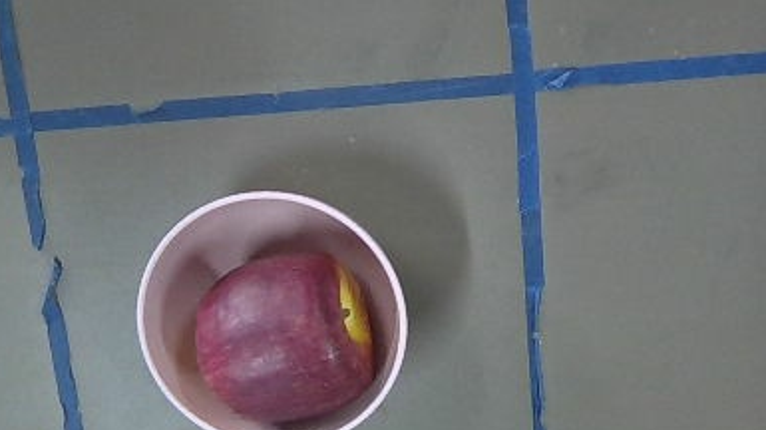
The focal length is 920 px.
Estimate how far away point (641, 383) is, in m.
0.465
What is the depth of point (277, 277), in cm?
40.8
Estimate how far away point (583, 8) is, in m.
0.428
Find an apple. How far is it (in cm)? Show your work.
Location: (281, 323)
Edge pixels: (198, 350), (369, 326)
Size in pixels = sqrt((369 - 198)^2 + (350 - 326)^2) = 173 px
Actual size ≈ 7.6 cm
Distance from the camera = focal length * actual size / size in pixels = 920 * 7.6 / 173 = 40.4 cm
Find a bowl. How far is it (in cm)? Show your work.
Location: (241, 227)
Edge pixels: (138, 320), (406, 320)
Size in pixels = 406 - 138 = 268 px
Actual size ≈ 11.9 cm
Distance from the camera = focal length * actual size / size in pixels = 920 * 11.9 / 268 = 40.9 cm
